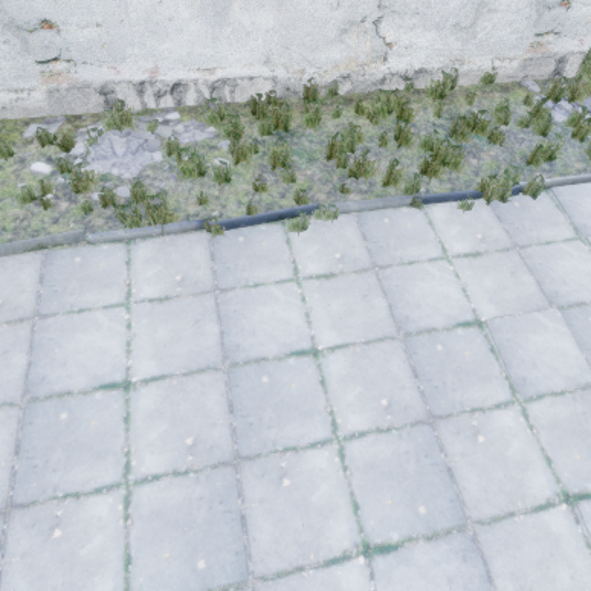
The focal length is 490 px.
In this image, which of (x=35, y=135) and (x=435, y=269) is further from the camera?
(x=35, y=135)

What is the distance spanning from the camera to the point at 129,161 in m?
7.15

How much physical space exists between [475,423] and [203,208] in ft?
14.2

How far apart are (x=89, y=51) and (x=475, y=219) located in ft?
19.8

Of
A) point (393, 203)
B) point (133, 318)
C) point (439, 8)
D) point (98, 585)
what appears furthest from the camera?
point (439, 8)

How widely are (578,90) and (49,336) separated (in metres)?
9.03

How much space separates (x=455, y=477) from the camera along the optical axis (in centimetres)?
476

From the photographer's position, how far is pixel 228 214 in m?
6.62

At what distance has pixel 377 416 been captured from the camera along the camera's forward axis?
509cm

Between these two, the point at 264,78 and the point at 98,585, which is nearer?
the point at 98,585

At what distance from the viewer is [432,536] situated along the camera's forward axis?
4.47 metres

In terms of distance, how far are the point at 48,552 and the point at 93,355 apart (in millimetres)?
1842

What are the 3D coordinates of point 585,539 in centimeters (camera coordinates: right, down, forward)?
(265, 221, 447)

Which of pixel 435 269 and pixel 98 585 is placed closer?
pixel 98 585

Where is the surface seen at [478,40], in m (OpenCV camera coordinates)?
(3.13, -4.35, 7.91)

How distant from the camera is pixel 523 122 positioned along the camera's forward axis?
786 cm

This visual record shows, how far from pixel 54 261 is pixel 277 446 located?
11.7 feet

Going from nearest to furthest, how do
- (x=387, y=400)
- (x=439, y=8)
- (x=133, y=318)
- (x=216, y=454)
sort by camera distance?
1. (x=216, y=454)
2. (x=387, y=400)
3. (x=133, y=318)
4. (x=439, y=8)

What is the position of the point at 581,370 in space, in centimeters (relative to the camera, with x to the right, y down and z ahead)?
(322, 83, 540)

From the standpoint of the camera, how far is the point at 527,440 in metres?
4.97

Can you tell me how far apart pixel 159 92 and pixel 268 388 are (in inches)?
206

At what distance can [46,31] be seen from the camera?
666 centimetres

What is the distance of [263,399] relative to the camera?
5.17 metres
